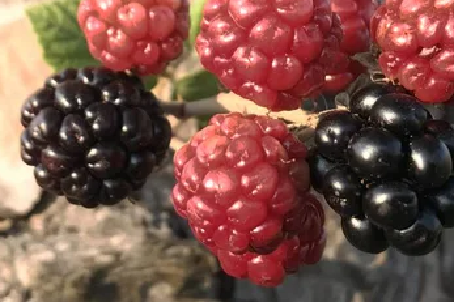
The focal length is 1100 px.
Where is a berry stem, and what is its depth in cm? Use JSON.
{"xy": [233, 106], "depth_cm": 12.8}
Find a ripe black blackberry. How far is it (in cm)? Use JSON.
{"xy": [391, 171], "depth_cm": 10.0}
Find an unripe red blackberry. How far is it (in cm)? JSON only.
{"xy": [271, 35], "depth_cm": 10.5}
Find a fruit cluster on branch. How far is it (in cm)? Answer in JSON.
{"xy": [267, 105], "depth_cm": 10.9}
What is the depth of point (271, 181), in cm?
10.3
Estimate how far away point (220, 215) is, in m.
0.105
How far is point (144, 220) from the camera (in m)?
0.143
